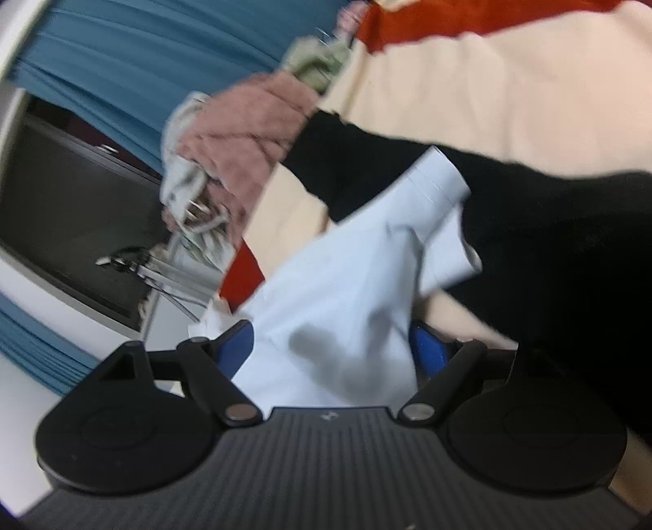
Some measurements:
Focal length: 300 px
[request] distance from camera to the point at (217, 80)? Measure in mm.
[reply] 1225 millimeters or so.
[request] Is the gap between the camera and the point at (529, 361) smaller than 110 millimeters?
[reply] Yes.
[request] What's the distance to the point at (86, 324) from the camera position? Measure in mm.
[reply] Somewhere near 1377 millimeters.
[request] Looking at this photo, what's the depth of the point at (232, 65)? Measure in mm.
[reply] Depth: 1223 millimeters.
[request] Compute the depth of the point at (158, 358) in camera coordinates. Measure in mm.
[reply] Roughly 72 millimeters from the viewpoint.
